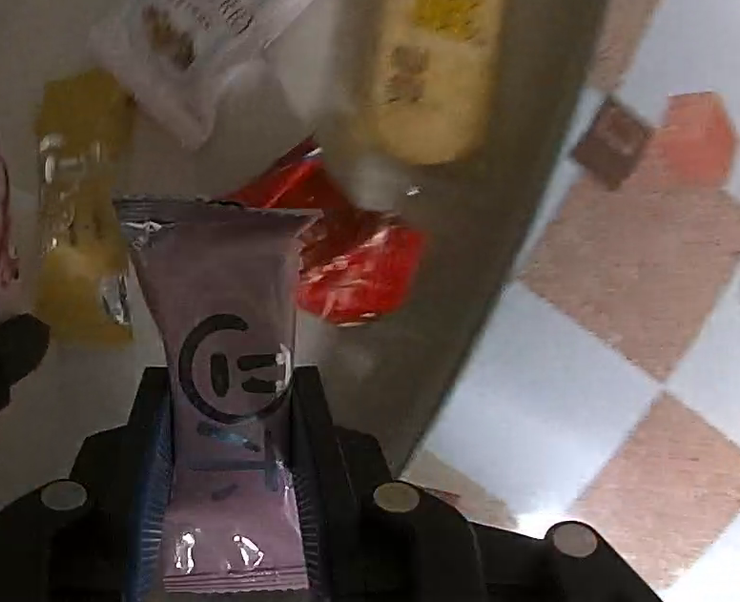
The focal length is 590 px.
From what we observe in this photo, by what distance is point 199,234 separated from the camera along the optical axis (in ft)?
0.355

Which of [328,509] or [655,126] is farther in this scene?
[655,126]

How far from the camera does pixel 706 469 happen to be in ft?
0.557

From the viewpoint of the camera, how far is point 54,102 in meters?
0.165

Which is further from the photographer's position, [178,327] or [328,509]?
[178,327]

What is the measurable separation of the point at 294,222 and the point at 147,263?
2.9 cm

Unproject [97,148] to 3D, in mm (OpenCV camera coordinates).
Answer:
(-83, -47, 164)

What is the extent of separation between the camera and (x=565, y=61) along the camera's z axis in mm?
150

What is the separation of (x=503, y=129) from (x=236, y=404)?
10.3 cm

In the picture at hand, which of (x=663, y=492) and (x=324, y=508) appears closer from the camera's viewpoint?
(x=324, y=508)

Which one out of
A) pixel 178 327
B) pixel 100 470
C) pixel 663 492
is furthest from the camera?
pixel 663 492

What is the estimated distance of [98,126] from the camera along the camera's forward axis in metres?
0.163

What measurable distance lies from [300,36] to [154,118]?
5.2cm

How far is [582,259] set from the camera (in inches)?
6.52

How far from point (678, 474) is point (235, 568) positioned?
14.1 centimetres

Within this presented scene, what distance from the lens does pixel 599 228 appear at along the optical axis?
0.163 m

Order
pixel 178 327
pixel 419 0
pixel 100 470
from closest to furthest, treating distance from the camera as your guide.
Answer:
pixel 100 470 → pixel 178 327 → pixel 419 0

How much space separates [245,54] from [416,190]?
0.062 meters

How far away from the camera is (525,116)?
0.513ft

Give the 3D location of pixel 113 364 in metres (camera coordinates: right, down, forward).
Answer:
(-0.085, 0.023, 0.184)

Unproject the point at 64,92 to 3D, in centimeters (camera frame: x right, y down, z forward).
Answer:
(-9.8, -6.8, 16.5)

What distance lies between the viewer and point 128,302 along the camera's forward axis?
174mm

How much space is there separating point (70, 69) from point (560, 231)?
16.7cm
